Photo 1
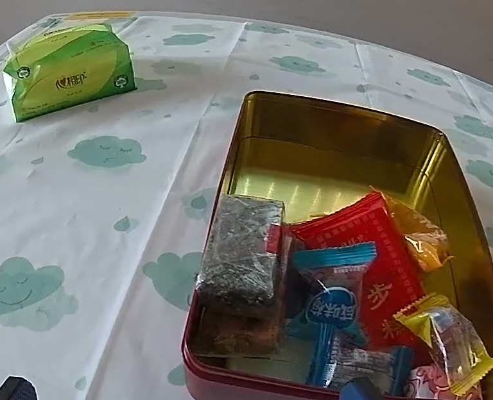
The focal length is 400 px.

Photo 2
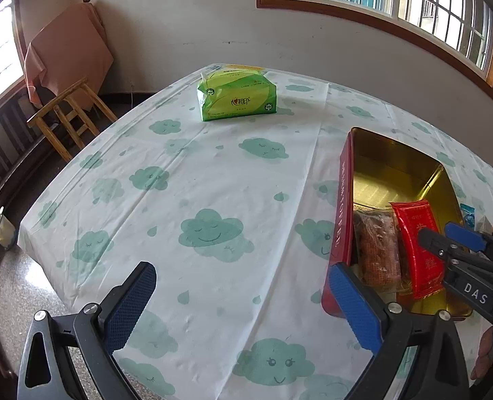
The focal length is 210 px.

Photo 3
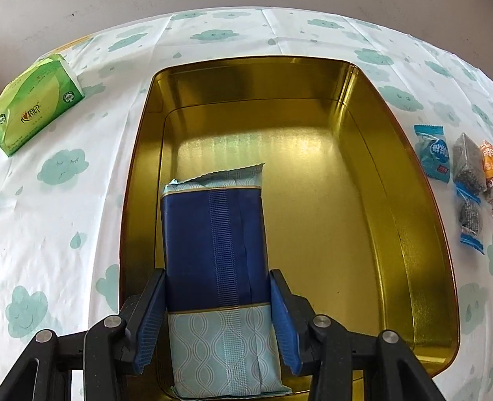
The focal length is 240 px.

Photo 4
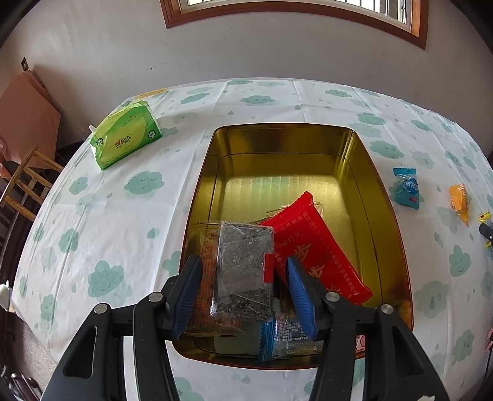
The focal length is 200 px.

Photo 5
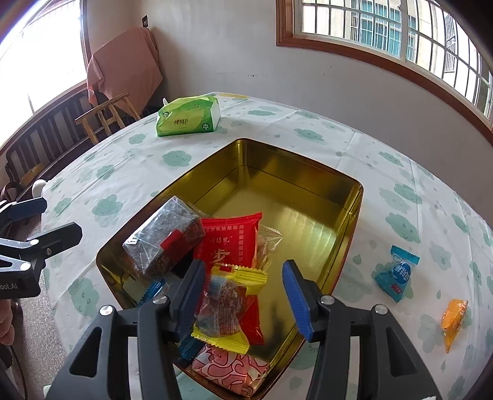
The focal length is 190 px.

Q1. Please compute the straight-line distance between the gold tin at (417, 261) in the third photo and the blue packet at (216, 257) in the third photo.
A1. In the real scene, the gold tin at (417, 261) in the third photo and the blue packet at (216, 257) in the third photo are separated by 12.8 cm, point to point.

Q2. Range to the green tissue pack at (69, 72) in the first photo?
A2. The green tissue pack at (69, 72) in the first photo lies at roughly 35.7 cm from the camera.

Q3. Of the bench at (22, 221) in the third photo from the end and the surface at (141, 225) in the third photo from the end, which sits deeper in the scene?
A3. Measured from the camera, the farther of the bench at (22, 221) in the third photo from the end and the surface at (141, 225) in the third photo from the end is the bench at (22, 221) in the third photo from the end.

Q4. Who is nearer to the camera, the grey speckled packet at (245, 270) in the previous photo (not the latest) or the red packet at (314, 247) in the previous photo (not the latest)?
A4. The grey speckled packet at (245, 270) in the previous photo (not the latest) and the red packet at (314, 247) in the previous photo (not the latest) differ in depth, and the closer of them is the grey speckled packet.

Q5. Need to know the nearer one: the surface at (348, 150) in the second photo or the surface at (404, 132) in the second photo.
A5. Of the surface at (348, 150) in the second photo and the surface at (404, 132) in the second photo, nearest the camera position is the surface at (348, 150) in the second photo.

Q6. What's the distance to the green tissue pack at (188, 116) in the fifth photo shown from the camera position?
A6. The camera depth at the green tissue pack at (188, 116) in the fifth photo shown is 34.2 cm.

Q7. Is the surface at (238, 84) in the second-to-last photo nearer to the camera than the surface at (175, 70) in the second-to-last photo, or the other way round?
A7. Between the surface at (175, 70) in the second-to-last photo and the surface at (238, 84) in the second-to-last photo, the one closer to the camera is the surface at (238, 84) in the second-to-last photo.

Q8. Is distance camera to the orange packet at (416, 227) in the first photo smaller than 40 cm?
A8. Yes.

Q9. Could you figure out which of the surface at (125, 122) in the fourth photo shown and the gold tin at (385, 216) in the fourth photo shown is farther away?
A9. Measured from the camera, the farther of the surface at (125, 122) in the fourth photo shown and the gold tin at (385, 216) in the fourth photo shown is the surface at (125, 122) in the fourth photo shown.

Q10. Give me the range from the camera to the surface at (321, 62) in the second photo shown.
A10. Looking through the camera, the surface at (321, 62) in the second photo shown is about 93.0 cm away.

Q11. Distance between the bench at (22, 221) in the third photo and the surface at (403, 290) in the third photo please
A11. As the crow flies, the bench at (22, 221) in the third photo to the surface at (403, 290) in the third photo is 32.9 cm.

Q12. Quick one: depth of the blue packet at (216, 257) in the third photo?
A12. The range from the camera to the blue packet at (216, 257) in the third photo is 10.7 cm.

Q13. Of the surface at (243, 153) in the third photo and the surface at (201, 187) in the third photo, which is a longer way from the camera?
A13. Depth comparison of the surface at (243, 153) in the third photo and the surface at (201, 187) in the third photo: the farther is the surface at (243, 153) in the third photo.

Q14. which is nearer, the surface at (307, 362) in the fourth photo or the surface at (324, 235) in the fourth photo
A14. Checking the surface at (307, 362) in the fourth photo against the surface at (324, 235) in the fourth photo, the one with less depth is the surface at (307, 362) in the fourth photo.

